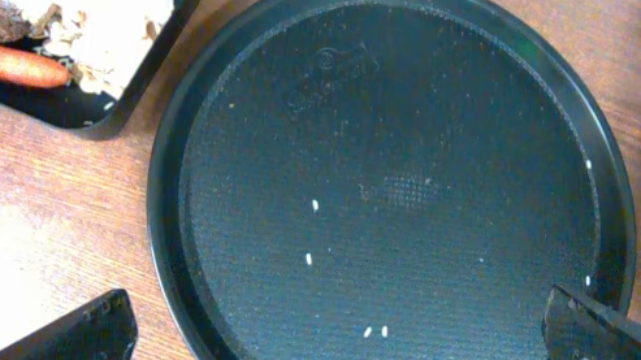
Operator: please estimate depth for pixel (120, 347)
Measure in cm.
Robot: about 9.3 cm
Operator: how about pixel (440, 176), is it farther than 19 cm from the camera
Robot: yes
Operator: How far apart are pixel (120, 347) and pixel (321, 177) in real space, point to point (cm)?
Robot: about 22.6 cm
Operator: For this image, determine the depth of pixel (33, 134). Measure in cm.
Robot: about 29.3 cm
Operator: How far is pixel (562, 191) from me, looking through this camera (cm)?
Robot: about 33.9 cm
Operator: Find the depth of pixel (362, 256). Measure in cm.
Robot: about 30.3 cm
